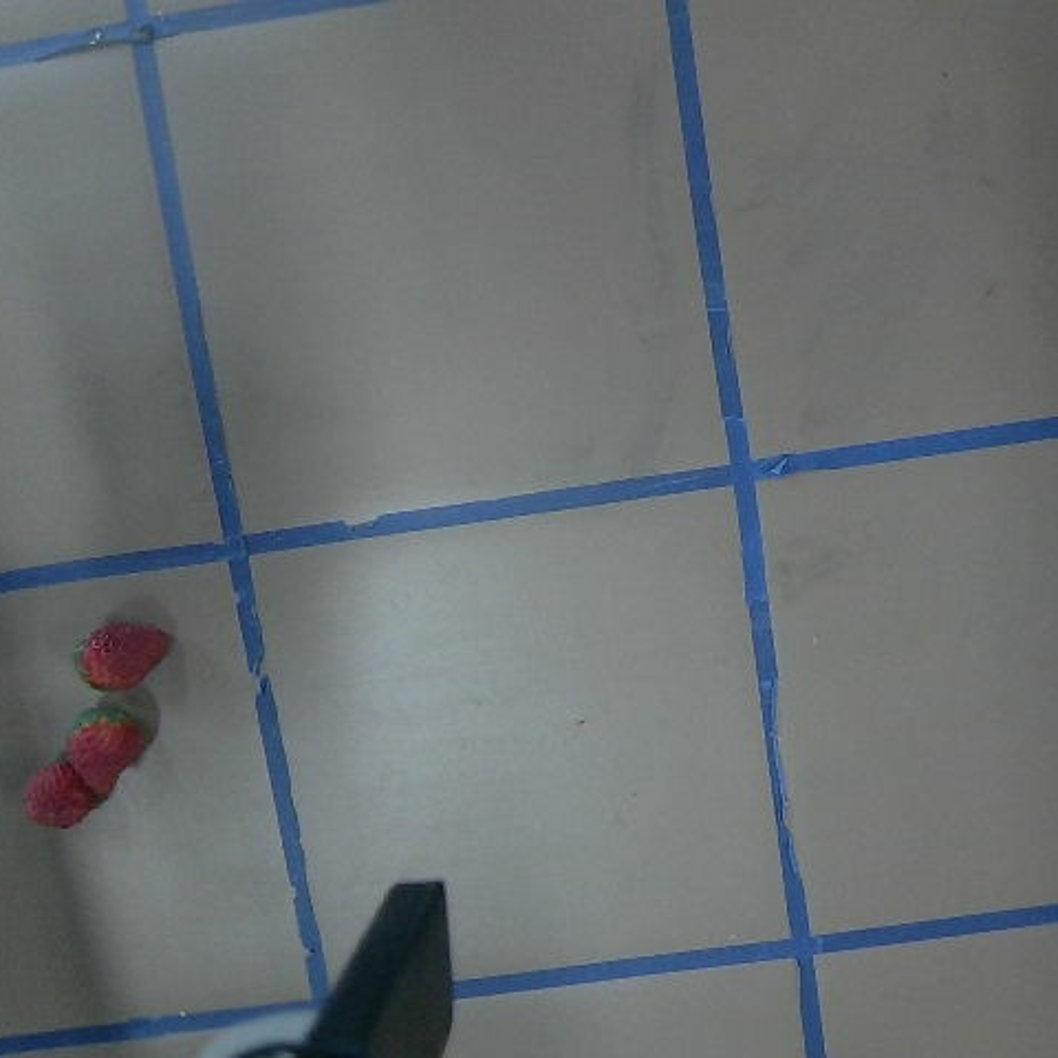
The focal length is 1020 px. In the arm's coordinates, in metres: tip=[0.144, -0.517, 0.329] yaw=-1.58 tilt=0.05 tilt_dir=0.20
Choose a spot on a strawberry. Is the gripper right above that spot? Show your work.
Strawberry: pixel (115, 660)
Spot straight below the gripper: (716, 615)
Gap right in the image ≈ -0.275 m
Gap up in the image ≈ -0.011 m
Image right, in the arm's axes = (cos(yaw), sin(yaw)) = (cos(-1.58), sin(-1.58)) = (-0.009, -1.000)
Image up, in the arm's axes = (-sin(yaw), cos(yaw)) = (1.000, -0.009)
Move = gap right · image right + gap up · image up = -0.275 · (-0.009, -1.000) + (-0.011) · (1.000, -0.009) = (-0.009, 0.275) m
Target = tip + move = (0.144, -0.517) + (-0.009, 0.275) = (0.135, -0.242) m
Length of the move = √((-0.009)² + 0.275²) = 0.275 m
Lined up (within 0.02 m)? 0.275 ≥ 0.02, so no
